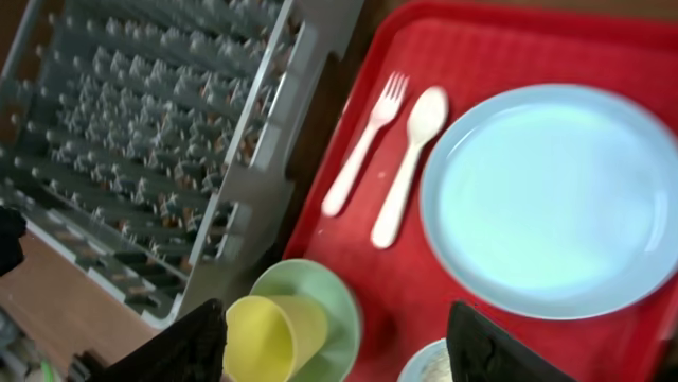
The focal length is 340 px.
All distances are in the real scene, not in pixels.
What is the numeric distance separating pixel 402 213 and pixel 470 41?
0.180 m

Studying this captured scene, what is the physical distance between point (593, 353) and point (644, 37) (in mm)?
249

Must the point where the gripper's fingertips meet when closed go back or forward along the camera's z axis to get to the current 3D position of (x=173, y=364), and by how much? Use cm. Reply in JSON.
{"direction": "back", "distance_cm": 2.9}

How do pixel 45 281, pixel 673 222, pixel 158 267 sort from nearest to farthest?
1. pixel 673 222
2. pixel 158 267
3. pixel 45 281

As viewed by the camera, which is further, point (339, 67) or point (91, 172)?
point (91, 172)

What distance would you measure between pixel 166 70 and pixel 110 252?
0.253 meters

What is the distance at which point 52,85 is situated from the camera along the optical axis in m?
0.545

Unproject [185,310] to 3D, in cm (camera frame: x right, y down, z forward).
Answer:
(-13.5, 10.8, 30.8)

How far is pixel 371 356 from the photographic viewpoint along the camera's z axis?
323mm

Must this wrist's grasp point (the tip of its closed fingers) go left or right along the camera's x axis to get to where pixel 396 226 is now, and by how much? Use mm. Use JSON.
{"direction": "right", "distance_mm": 58}

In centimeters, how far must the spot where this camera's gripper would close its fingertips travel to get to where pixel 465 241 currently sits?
23.8

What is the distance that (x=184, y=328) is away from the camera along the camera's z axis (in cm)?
7.3

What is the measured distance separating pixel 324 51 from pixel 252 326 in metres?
0.278

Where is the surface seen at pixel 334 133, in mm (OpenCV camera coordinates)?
(-2, -60, 363)

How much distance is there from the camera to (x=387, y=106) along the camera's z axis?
351 millimetres

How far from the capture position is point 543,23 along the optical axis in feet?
0.985

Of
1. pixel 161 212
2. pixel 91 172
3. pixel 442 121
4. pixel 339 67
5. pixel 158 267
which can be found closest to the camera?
pixel 442 121

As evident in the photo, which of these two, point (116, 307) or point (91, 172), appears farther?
point (91, 172)

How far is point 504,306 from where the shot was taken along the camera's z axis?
27.0cm

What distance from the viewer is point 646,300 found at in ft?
0.811

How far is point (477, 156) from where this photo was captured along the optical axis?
0.309 meters

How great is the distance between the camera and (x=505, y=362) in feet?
0.208

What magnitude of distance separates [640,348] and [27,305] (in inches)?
31.41

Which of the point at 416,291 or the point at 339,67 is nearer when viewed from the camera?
the point at 416,291

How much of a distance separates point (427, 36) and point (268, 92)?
0.173 meters

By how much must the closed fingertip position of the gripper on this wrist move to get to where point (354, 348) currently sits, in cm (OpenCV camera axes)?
(1.6, 9.6, 18.9)

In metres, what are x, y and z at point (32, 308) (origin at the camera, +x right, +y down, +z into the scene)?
(-0.495, 0.193, 0.556)
